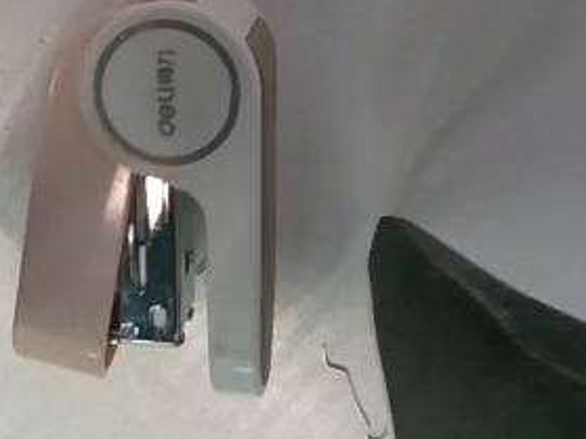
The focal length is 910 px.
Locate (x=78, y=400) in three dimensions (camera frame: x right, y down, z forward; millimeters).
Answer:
(-41, 34, 172)

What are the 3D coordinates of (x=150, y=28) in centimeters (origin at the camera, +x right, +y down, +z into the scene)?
(-2.0, -2.6, 12.1)

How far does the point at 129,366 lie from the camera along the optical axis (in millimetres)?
169

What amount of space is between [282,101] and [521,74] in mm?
39

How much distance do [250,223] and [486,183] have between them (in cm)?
4.5

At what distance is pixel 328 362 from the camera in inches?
6.62

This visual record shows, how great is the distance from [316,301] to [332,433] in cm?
2.7

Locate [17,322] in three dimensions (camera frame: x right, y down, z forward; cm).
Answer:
(-4.4, 1.6, 14.3)

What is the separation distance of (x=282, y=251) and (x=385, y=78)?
0.115ft

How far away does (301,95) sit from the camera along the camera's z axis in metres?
0.151

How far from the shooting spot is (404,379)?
13.5 cm

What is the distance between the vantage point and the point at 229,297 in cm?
13.8

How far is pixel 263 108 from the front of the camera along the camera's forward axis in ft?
0.429

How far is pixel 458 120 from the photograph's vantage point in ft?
0.499

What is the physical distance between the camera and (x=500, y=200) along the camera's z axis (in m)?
0.157

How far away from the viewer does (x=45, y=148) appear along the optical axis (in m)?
0.136

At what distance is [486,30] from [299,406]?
0.075 meters
